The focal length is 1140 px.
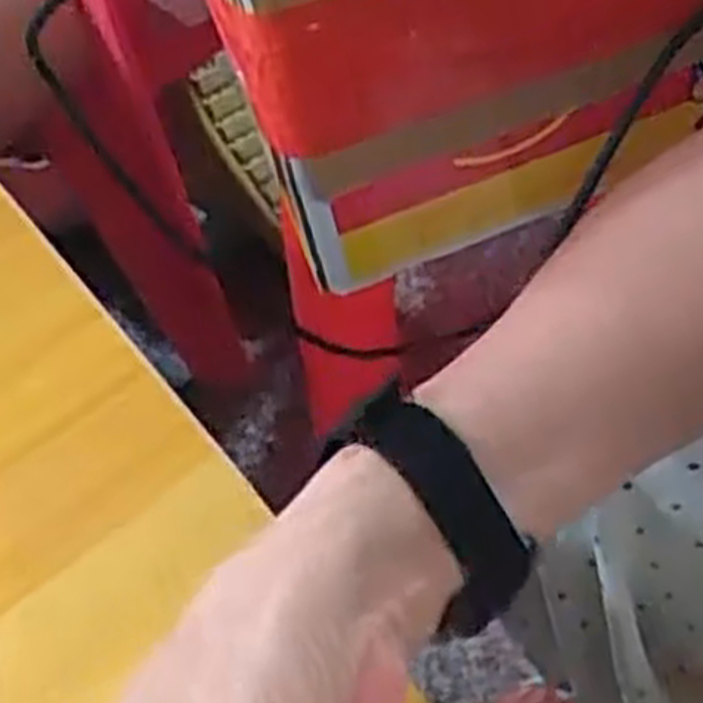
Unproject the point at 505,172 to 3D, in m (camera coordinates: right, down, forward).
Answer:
(0.064, -0.074, 0.463)

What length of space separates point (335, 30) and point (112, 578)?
19.8 centimetres

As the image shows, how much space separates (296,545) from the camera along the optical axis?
0.292 meters

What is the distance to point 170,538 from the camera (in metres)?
0.409

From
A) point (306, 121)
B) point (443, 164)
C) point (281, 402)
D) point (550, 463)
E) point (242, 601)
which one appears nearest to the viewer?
point (242, 601)

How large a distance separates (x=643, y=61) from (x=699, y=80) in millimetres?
47

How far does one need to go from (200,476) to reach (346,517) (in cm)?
13.1

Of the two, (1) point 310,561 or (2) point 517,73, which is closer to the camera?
(1) point 310,561

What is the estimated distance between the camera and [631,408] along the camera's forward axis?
13.26 inches

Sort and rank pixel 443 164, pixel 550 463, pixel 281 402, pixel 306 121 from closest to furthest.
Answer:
pixel 550 463 → pixel 306 121 → pixel 443 164 → pixel 281 402

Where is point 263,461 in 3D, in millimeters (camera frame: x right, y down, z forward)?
(-71, 91, 999)

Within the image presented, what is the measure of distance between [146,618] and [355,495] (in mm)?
131

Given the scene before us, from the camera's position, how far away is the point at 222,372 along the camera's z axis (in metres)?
1.072

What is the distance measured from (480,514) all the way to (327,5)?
0.540 feet

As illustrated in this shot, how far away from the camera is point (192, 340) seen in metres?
1.052

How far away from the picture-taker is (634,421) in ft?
1.113

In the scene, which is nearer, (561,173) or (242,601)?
(242,601)

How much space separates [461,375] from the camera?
0.327m

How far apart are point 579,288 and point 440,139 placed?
0.110 metres

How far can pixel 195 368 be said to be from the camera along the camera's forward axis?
1066mm

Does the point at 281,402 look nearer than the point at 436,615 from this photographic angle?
No

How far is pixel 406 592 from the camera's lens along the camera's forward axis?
302mm

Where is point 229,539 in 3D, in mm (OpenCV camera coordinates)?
(-40, 63, 404)
